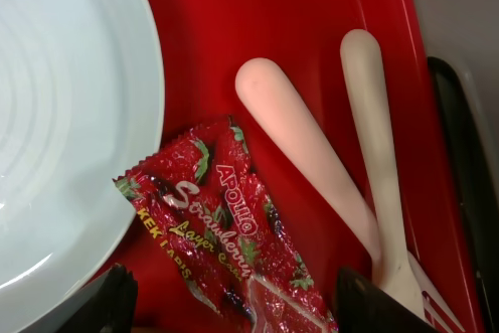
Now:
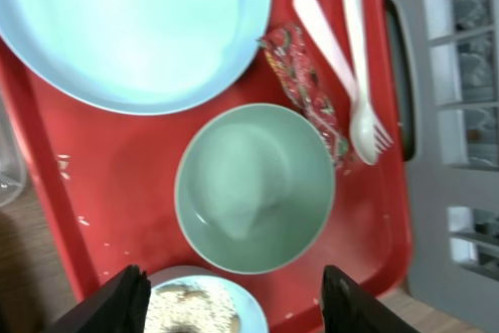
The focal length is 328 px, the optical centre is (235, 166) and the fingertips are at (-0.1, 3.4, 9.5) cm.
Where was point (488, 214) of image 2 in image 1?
out of view
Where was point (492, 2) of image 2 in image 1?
out of view
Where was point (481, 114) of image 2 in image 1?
out of view
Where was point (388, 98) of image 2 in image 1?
[452, 237]
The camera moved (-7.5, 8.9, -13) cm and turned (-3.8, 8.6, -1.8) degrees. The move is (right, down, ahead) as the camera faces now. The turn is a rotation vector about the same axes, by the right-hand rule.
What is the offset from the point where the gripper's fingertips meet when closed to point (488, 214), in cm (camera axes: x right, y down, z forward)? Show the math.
In image 1: out of view, so can't triangulate
Depth ≈ 26.3 cm
Right of the camera ≈ 20.6 cm
Down from the camera ≈ 3.9 cm
Offset = (right, down, depth) - fingertips = (20.6, 3.9, 26.3) - (-0.1, 3.4, 9.5) = (20.7, 0.5, 16.8) cm
Between the fingers? no
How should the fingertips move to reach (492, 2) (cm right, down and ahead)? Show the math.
In image 1: out of view, so can't triangulate
Depth ≈ 21.4 cm
Right of the camera ≈ 17.0 cm
Down from the camera ≈ -10.9 cm
Offset = (right, down, depth) - fingertips = (17.0, -10.9, 21.4) - (-0.1, 3.4, 9.5) = (17.1, -14.3, 11.9) cm
Between the fingers? no
